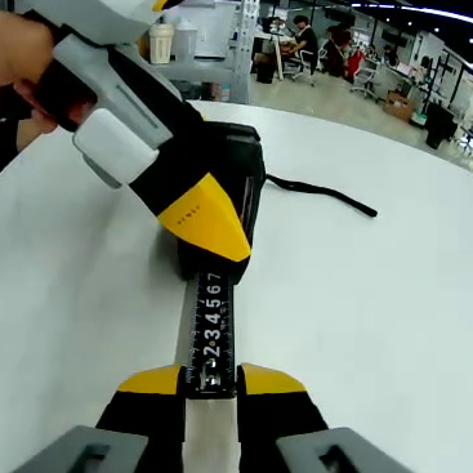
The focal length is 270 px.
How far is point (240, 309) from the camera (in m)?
0.165
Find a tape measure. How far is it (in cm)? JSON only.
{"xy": [212, 362], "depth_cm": 11.9}
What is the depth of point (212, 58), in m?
0.917
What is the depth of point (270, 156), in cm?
30.3
